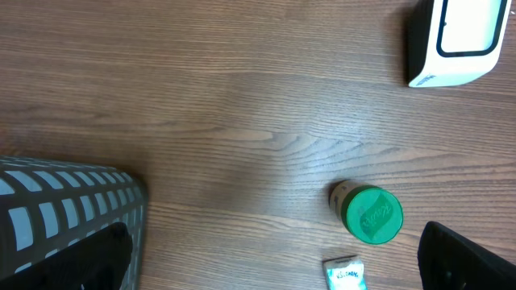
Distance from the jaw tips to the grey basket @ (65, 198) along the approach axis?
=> 9 cm.
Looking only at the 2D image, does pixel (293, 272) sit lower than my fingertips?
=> Yes.
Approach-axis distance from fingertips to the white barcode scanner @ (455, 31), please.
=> 27 cm.
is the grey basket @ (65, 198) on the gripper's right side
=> No.
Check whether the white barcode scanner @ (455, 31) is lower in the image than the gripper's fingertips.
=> No.
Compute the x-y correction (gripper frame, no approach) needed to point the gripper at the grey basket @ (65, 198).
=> Left: 15 cm / down: 5 cm.
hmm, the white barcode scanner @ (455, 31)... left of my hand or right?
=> Right.
